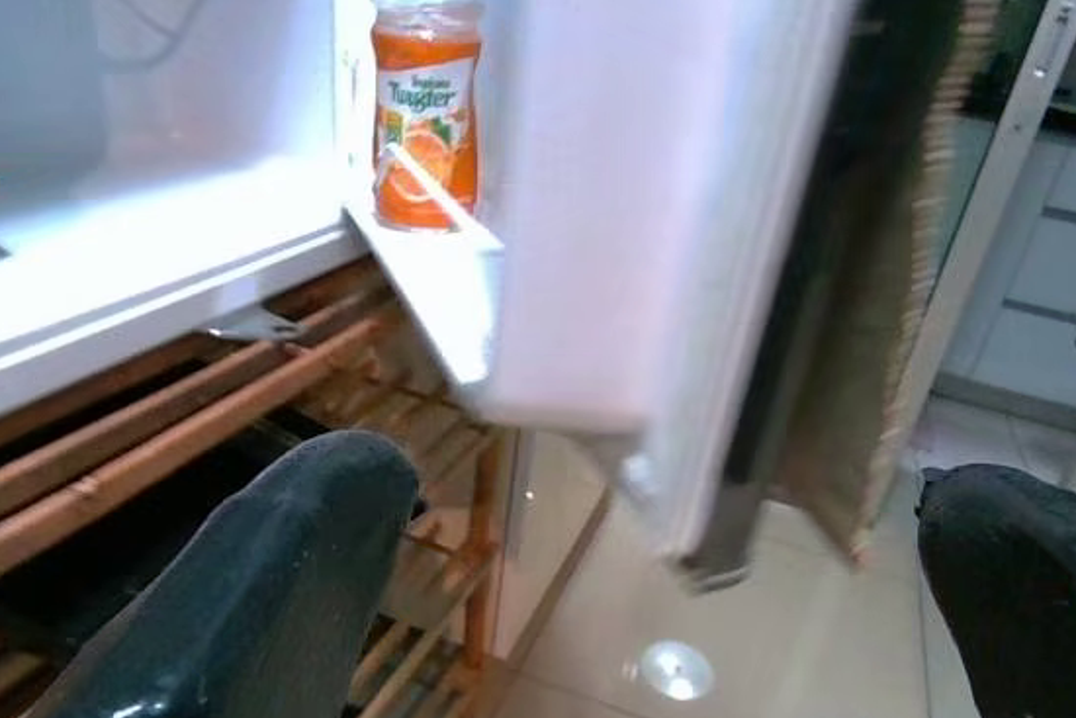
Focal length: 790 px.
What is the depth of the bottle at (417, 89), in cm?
38.7
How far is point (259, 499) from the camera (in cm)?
7.4
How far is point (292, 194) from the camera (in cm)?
51.6
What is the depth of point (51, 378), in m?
0.317
